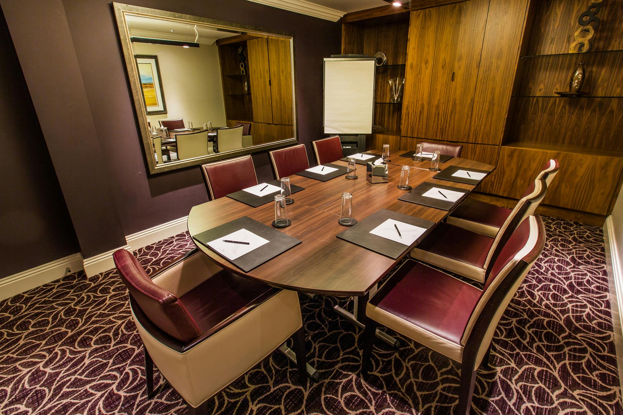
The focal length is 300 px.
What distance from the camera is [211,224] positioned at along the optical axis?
1551 millimetres

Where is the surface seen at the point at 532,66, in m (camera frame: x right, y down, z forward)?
(2.38, -1.52, 3.22)

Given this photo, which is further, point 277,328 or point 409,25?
point 409,25

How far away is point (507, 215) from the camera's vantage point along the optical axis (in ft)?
6.91

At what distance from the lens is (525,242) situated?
40.6 inches

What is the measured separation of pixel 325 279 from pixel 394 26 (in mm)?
4184

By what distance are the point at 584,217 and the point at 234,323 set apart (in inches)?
142

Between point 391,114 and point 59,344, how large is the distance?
4347mm

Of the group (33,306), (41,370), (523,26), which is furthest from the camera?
(523,26)

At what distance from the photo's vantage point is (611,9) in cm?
274

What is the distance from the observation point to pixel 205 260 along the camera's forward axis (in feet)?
4.90

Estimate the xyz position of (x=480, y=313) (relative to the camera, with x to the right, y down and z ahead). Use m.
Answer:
(0.59, 0.37, 1.05)

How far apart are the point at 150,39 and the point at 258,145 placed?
56.2 inches

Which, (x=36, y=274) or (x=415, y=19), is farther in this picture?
(x=415, y=19)

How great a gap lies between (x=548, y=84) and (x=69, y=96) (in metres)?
4.33

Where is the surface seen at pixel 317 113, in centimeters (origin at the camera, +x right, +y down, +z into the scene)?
(8, -132, 420)

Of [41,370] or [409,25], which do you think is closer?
[41,370]

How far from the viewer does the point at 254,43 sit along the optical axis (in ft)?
10.8

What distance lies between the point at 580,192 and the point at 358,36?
3355 mm

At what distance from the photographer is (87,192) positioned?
2.20m

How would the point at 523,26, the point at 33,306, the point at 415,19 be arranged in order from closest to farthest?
the point at 33,306
the point at 523,26
the point at 415,19

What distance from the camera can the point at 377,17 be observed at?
3.70 m

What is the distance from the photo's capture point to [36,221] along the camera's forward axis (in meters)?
2.21
